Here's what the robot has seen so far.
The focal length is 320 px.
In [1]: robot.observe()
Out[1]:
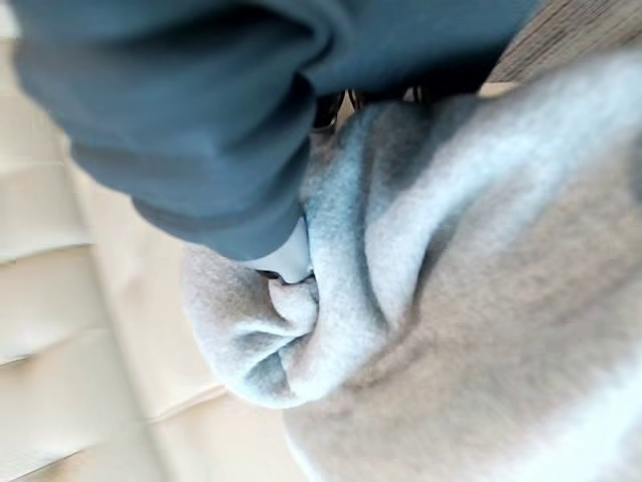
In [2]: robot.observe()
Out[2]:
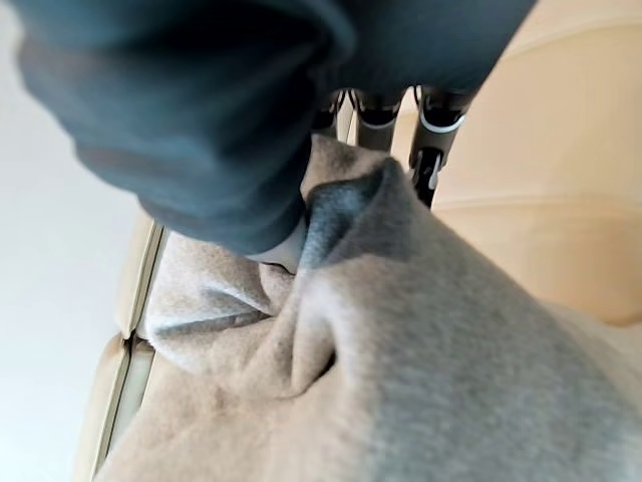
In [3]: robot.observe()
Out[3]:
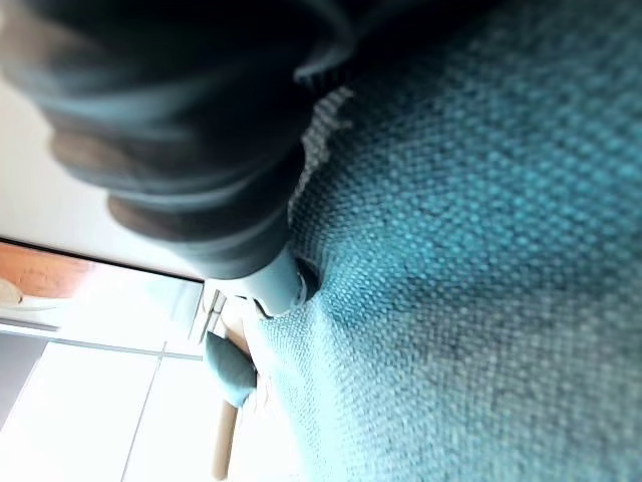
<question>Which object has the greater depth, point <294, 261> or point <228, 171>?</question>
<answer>Point <294, 261> is deeper.</answer>
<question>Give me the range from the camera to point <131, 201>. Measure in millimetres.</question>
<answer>Close to 75 millimetres.</answer>
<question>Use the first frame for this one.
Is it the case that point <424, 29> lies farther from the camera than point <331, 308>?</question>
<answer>No.</answer>
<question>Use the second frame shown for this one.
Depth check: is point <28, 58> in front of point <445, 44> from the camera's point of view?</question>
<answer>Yes.</answer>
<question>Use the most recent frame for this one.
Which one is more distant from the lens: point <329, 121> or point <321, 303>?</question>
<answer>Point <321, 303>.</answer>
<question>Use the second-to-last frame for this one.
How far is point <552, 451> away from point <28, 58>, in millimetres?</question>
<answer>123 millimetres</answer>
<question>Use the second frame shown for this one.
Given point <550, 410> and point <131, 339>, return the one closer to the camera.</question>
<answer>Point <550, 410> is nearer the lens.</answer>
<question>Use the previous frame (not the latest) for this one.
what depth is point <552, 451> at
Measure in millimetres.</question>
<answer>Close to 73 millimetres.</answer>
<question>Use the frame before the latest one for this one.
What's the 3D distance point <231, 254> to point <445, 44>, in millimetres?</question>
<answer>Looks like 77 millimetres.</answer>
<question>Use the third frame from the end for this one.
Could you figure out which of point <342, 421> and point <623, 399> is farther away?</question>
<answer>The farther one is point <342, 421>.</answer>
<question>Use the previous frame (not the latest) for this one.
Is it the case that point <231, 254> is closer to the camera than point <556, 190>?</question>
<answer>Yes.</answer>
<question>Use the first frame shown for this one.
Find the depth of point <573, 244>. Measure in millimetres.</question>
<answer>Estimated at 85 millimetres.</answer>
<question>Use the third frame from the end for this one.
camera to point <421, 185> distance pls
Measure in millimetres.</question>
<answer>88 millimetres or so.</answer>
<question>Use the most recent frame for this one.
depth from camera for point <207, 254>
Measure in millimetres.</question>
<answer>83 millimetres from the camera.</answer>
